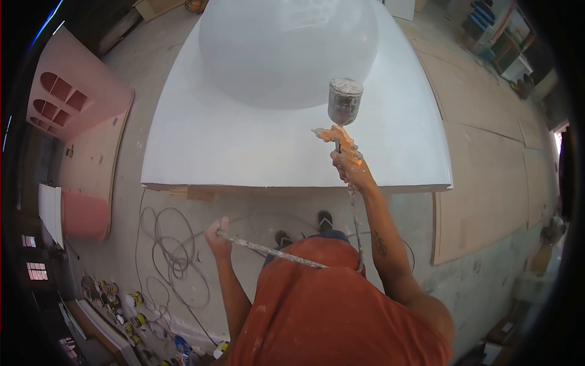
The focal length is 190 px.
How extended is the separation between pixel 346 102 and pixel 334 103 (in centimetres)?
3.2

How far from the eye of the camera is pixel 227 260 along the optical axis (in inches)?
17.28

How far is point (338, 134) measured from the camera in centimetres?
40.9

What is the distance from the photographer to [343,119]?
41.2 cm

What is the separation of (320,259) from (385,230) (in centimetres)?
19.7

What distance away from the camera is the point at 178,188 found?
0.805 metres

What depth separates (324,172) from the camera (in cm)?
68.7

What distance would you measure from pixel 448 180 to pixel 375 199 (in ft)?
1.974

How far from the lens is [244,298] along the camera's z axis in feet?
1.370

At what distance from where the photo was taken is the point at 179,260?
1.443 meters

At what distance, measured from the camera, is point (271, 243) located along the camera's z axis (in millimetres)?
1428

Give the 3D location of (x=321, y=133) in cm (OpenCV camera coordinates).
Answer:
(8.0, -10.2, 45.0)

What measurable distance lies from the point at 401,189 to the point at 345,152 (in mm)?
481

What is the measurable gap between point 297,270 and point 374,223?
217mm

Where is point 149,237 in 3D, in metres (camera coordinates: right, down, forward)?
(-1.539, 0.685, 1.538)

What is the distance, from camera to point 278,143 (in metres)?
0.670

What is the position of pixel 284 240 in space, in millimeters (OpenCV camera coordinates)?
(-40, 501, 1380)
